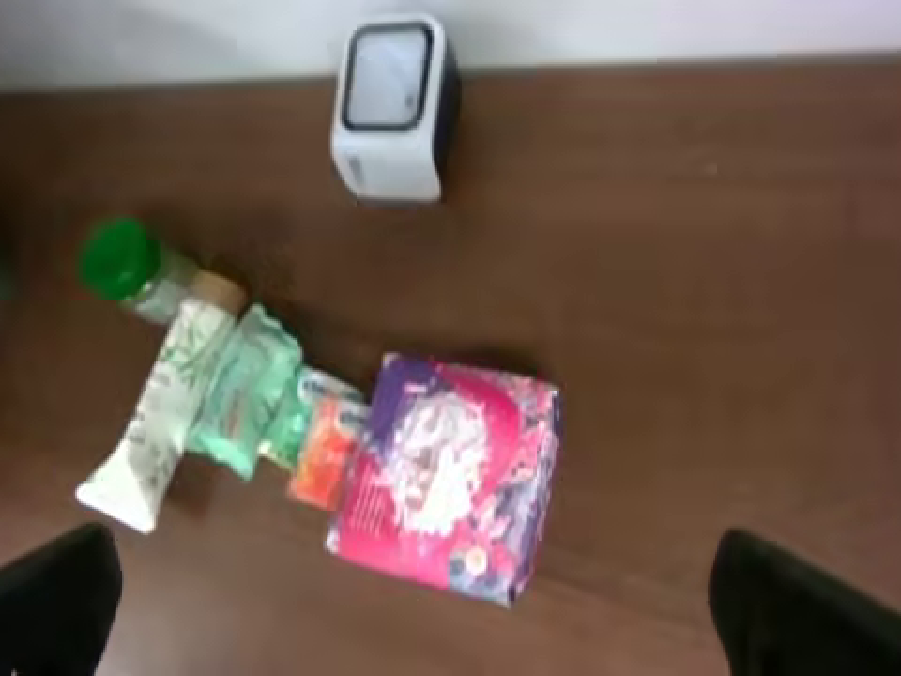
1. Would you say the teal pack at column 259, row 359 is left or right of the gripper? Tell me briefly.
Should be left.
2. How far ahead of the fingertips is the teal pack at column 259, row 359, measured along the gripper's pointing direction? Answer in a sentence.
The teal pack at column 259, row 359 is 13.4 inches ahead.
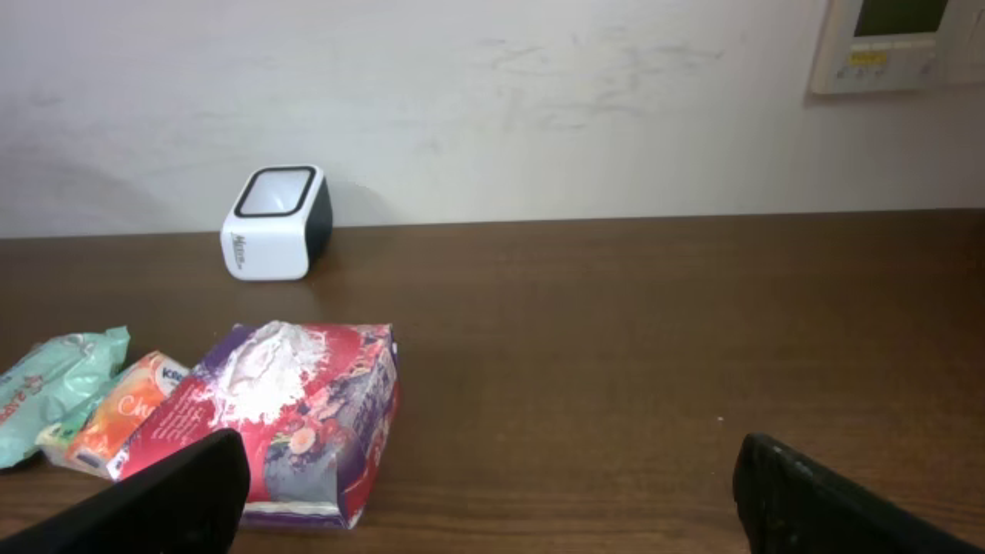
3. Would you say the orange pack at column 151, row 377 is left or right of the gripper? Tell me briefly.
Should be left.
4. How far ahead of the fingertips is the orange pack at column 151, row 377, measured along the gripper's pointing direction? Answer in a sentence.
The orange pack at column 151, row 377 is 7.2 inches ahead.
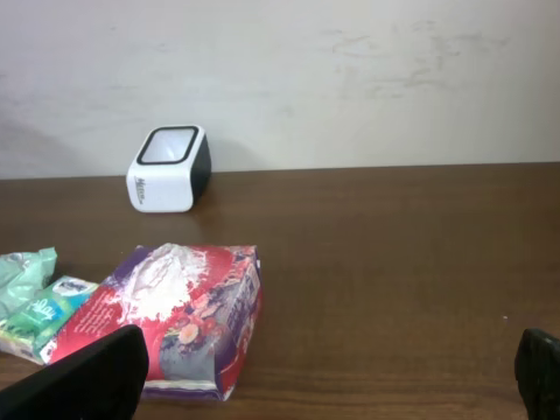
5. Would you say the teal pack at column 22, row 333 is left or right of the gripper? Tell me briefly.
Should be left.
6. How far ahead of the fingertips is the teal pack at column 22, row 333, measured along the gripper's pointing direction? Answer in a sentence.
The teal pack at column 22, row 333 is 6.2 inches ahead.
